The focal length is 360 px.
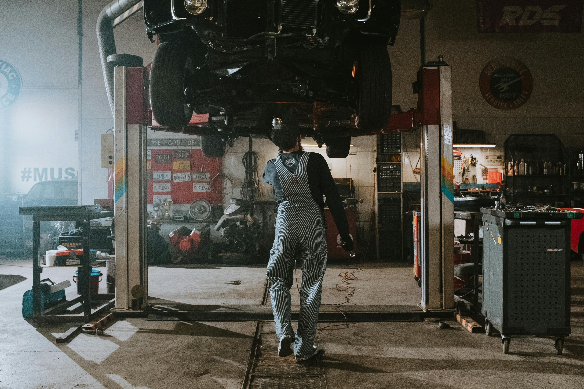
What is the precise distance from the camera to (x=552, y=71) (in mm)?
7125

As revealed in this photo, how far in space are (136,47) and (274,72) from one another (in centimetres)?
573

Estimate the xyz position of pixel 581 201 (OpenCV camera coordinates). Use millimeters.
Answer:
(5495, 134, 6898)

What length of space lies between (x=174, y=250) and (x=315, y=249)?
4.24m

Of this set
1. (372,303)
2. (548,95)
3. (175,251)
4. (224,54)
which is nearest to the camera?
(224,54)

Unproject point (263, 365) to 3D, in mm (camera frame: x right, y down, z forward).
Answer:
(-171, 1009, 2143)

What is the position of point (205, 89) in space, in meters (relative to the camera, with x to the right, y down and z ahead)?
(-0.65, -0.79, 2.73)

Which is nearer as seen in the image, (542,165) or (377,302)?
(377,302)

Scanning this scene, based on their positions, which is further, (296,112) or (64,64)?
(64,64)

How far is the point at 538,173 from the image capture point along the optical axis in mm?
6754

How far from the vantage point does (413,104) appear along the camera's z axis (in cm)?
706

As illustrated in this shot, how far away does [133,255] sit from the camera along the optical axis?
3164 millimetres

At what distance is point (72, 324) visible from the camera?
2.94m

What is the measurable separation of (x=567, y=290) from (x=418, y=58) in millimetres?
5795

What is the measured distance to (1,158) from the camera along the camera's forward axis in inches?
311

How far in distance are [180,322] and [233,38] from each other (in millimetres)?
2187

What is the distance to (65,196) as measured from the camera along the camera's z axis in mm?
7176

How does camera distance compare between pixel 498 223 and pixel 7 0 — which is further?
pixel 7 0

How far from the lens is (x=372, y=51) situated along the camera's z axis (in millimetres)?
2723

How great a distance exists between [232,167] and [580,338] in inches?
214

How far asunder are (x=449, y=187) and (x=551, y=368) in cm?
148

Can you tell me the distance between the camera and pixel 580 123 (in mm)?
7039

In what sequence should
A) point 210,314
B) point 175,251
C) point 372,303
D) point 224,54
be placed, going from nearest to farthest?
point 224,54 < point 210,314 < point 372,303 < point 175,251
